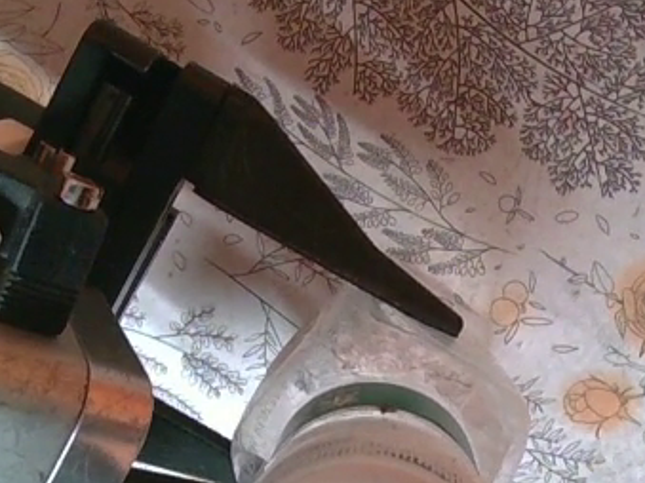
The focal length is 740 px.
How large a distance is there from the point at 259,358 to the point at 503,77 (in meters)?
0.126

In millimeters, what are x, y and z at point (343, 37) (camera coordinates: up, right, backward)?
(67, 7, -252)

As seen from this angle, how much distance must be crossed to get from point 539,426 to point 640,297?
0.056 metres

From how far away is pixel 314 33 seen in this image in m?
0.253

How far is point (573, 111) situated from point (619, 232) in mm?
43

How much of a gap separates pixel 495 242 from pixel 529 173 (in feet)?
0.082

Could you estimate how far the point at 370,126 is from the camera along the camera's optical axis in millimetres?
253

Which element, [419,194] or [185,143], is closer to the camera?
[185,143]

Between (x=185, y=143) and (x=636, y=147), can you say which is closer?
(x=185, y=143)

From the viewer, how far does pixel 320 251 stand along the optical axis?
0.165 meters

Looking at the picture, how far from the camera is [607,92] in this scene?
0.797 ft

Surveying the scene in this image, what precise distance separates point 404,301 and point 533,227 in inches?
3.79

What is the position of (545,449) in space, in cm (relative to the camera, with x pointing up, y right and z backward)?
(-7.3, 7.8, -25.3)

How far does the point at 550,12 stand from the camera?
9.59 inches

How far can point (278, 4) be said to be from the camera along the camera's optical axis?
0.833ft

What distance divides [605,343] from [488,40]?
0.108m

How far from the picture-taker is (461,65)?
0.814ft

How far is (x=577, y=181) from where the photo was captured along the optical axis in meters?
0.246

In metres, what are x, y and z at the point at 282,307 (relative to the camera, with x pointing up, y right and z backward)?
(-0.023, -0.014, -0.261)

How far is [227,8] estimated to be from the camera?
25.6 centimetres

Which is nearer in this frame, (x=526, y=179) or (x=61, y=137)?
(x=61, y=137)
